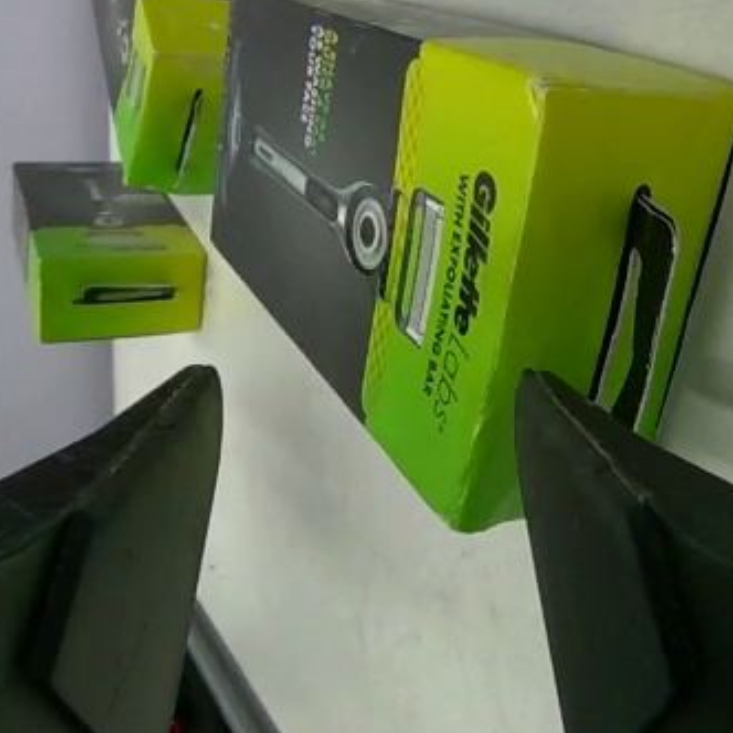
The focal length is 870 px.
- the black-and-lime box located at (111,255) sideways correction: left: 146 mm
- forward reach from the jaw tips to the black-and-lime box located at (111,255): 248 mm
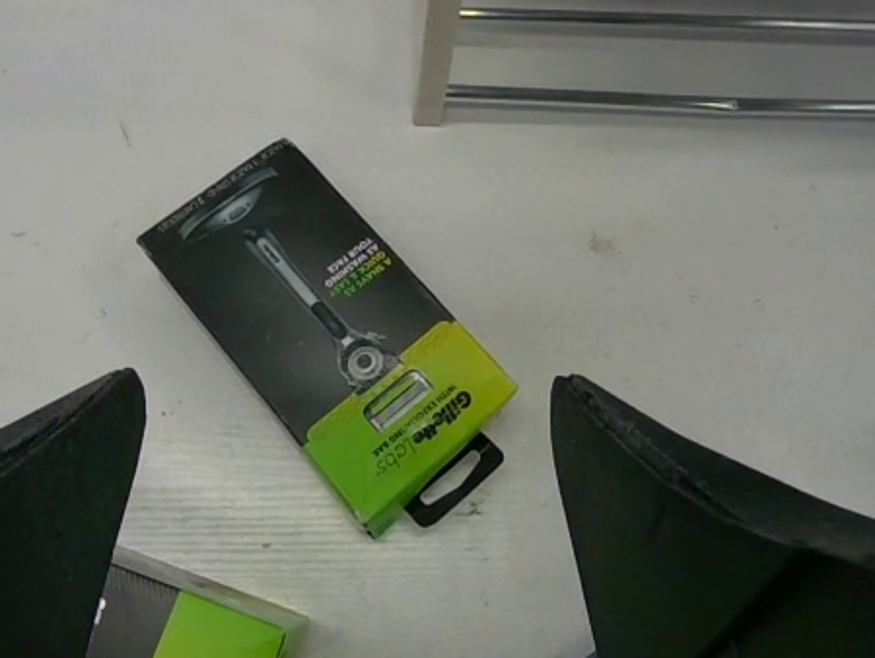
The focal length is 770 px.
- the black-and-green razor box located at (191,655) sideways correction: left: 62 mm
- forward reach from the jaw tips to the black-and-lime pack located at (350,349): 132 mm
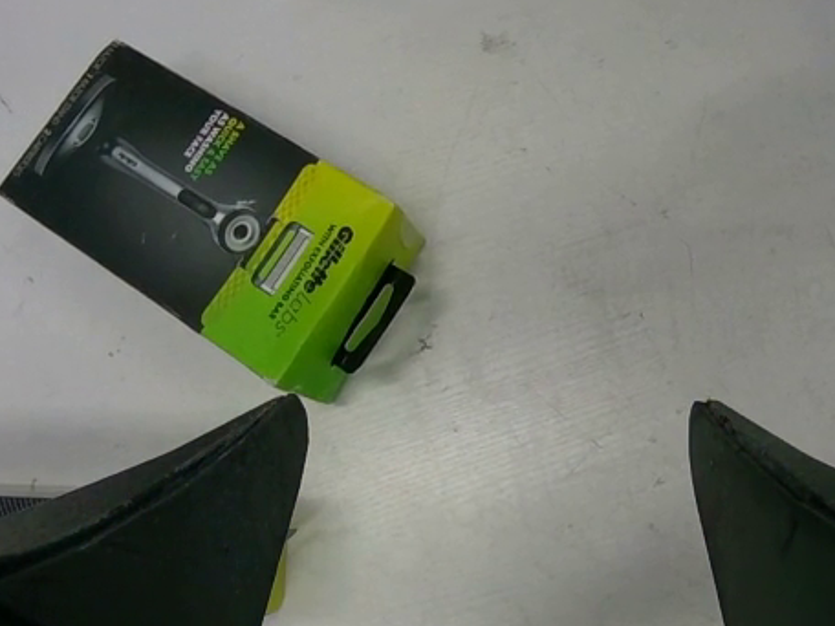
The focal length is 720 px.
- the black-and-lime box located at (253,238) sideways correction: left: 120 mm
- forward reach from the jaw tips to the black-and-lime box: 154 mm
